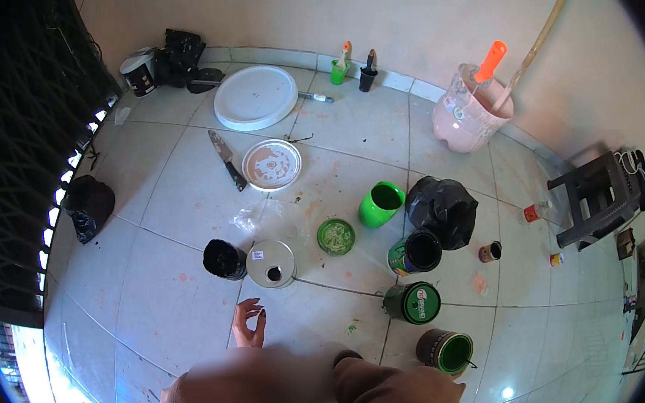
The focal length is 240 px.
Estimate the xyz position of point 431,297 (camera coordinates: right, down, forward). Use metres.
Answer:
(0.243, 0.214, 0.449)

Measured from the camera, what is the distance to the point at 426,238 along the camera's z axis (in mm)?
509

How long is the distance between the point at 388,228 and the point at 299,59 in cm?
74.7

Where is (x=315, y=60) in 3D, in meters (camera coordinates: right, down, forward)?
(-0.029, -0.578, 0.835)

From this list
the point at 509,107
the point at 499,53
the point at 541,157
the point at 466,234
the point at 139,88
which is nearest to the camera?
the point at 499,53

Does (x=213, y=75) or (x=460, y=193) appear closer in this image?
(x=460, y=193)

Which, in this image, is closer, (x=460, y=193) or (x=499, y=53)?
(x=499, y=53)

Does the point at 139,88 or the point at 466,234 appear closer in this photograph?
the point at 466,234

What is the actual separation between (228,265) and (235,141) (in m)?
0.39

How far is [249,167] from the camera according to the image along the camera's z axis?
67.3 cm

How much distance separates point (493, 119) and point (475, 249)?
0.42 m

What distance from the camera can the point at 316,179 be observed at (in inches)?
26.90

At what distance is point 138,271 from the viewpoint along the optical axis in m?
0.51

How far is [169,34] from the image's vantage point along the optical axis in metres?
0.69

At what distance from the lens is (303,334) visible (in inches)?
20.42

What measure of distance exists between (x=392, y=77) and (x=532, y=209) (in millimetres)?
753

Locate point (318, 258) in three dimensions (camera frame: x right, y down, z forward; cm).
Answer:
(-1.0, 14.8, 59.8)

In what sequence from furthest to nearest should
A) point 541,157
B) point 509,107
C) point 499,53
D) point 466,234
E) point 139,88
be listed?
point 541,157 > point 139,88 > point 509,107 > point 466,234 > point 499,53

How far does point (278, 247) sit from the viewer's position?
0.47 metres

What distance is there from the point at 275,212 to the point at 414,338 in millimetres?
518

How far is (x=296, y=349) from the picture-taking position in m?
0.50

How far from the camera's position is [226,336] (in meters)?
0.48

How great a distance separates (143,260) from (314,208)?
54.3 cm
